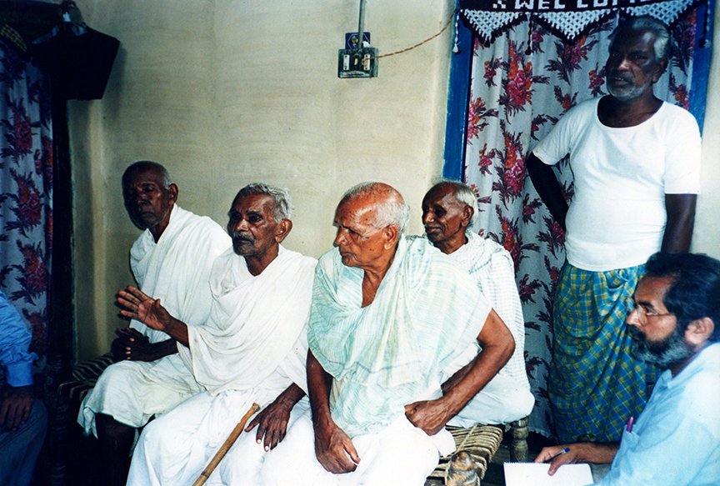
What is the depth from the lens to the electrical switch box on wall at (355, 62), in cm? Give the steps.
Edges: (338, 62), (378, 62)
Actual span parallel to the image plane ≈ 26.0 cm
Apparent span = 378 − 338 = 40 px
Focal length ≈ 540 px
Depth = focal length × actual span / apparent span = 540 × 26.0 / 40 = 351.0 cm
